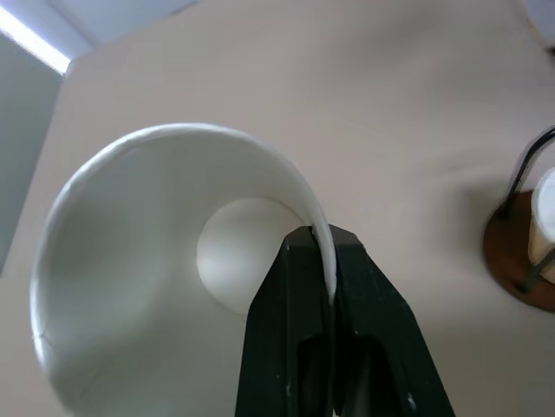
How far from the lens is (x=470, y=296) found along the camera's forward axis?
0.924 ft

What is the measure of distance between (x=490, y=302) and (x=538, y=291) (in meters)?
0.035

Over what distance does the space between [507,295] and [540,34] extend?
0.267 meters

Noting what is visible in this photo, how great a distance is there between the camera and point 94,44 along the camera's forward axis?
2.631ft

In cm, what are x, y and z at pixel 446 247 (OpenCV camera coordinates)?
(14.8, 3.1, 30.2)

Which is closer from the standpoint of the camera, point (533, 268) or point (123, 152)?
point (123, 152)

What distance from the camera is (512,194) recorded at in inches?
10.91

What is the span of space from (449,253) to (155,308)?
0.267 metres

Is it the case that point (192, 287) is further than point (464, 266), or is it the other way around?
point (464, 266)

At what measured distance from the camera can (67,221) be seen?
0.242ft

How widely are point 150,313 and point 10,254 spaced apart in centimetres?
59.9

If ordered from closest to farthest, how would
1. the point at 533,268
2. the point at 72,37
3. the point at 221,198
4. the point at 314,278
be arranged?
the point at 314,278, the point at 221,198, the point at 533,268, the point at 72,37

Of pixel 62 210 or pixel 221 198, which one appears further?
pixel 221 198

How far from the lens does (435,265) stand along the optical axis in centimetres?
30.0

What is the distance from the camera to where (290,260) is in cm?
7.0

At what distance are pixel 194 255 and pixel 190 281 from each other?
0.39 inches

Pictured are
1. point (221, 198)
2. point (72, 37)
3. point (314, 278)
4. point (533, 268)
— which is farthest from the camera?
point (72, 37)

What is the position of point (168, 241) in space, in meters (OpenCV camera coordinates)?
(-0.039, 0.011, 0.121)

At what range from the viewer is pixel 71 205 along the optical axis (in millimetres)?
73

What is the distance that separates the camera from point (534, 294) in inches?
9.84

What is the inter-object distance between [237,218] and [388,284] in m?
0.074

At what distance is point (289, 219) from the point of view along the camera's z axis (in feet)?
0.399

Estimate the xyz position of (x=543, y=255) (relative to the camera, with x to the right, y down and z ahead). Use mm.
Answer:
(174, 29, 223)
